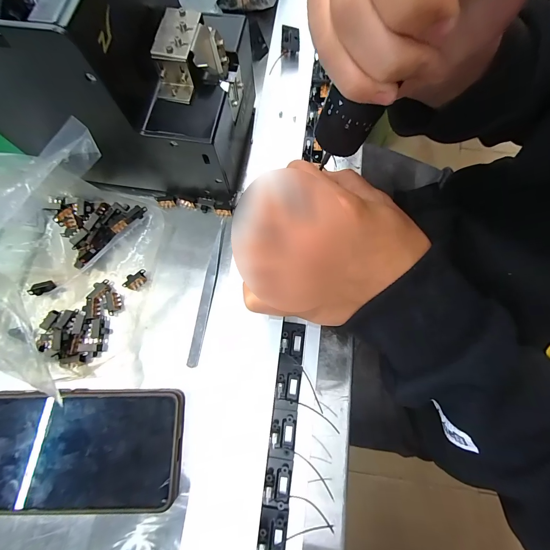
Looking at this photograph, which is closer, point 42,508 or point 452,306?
point 452,306

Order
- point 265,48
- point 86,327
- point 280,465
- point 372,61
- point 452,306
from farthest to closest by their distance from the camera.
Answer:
point 265,48 > point 86,327 > point 280,465 > point 452,306 > point 372,61

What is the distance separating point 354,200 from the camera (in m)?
0.16

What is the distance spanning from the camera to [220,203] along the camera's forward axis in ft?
0.87

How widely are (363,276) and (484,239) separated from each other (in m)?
0.19

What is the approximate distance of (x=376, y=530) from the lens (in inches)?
35.47

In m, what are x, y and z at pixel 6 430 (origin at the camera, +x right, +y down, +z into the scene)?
(-0.202, 0.117, 0.211)

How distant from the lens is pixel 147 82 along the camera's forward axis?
0.21 m

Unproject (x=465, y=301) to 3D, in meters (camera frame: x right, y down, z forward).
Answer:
(0.111, 0.015, 0.162)

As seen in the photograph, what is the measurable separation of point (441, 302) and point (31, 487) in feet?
1.00

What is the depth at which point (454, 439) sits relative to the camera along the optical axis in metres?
0.18

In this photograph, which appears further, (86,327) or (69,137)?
(86,327)

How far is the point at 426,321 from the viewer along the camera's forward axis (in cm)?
16.4

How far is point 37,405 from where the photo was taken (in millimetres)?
216

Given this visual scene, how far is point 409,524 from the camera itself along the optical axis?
3.084 feet

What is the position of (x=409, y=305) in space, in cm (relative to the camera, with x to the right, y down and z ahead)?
(8.1, 1.9, 16.9)

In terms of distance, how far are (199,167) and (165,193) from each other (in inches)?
1.65

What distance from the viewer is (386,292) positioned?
0.568ft

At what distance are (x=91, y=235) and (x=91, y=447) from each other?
17.1 centimetres

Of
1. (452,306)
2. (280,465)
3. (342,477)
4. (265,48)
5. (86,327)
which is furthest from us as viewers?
(265,48)

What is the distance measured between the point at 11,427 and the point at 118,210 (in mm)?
189

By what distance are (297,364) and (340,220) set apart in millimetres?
106

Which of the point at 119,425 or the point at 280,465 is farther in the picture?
the point at 119,425
